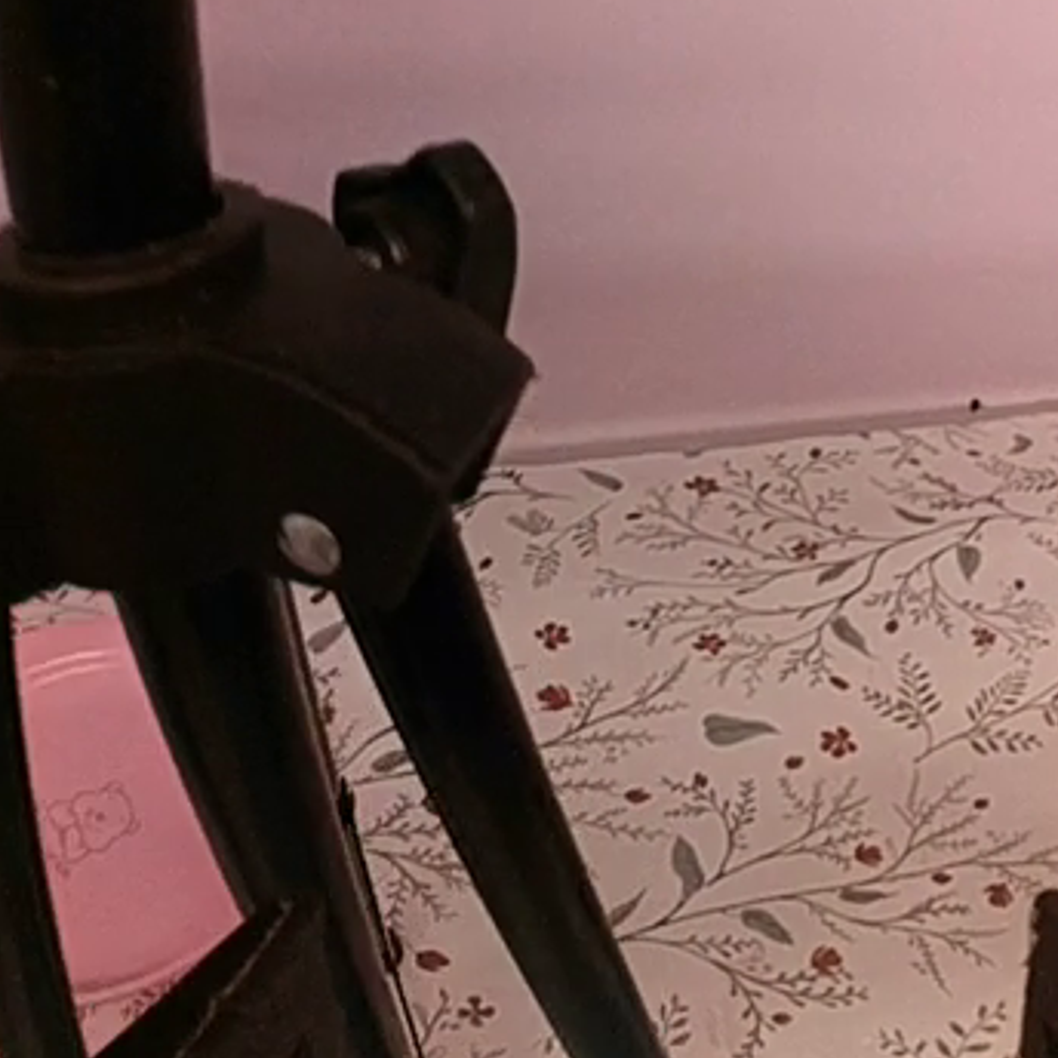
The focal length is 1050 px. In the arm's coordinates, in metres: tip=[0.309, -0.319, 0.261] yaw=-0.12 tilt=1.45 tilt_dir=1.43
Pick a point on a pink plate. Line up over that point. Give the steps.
Pink plate: pixel (136, 881)
Where the gripper would land: below the picture
Gap right in the picture ≈ -0.185 m
Gap up in the picture ≈ 0.145 m
Picture right, in the arm's axes = (cos(yaw), sin(yaw)) = (cos(-0.12), sin(-0.12)) = (0.993, -0.120)
Picture up, in the arm's axes = (-sin(yaw), cos(yaw)) = (0.120, 0.993)
Move = gap right × picture right + gap up × picture up = -0.185 × (0.993, -0.120) + 0.145 × (0.120, 0.993) = (-0.166, 0.166) m
Goal = tip + move = (0.309, -0.319) + (-0.166, 0.166) = (0.143, -0.153) m
Length of the move = √((-0.166)² + 0.166²) = 0.235 m
Lined up before moving (within 0.02 m)? 0.235 ≥ 0.02, so no
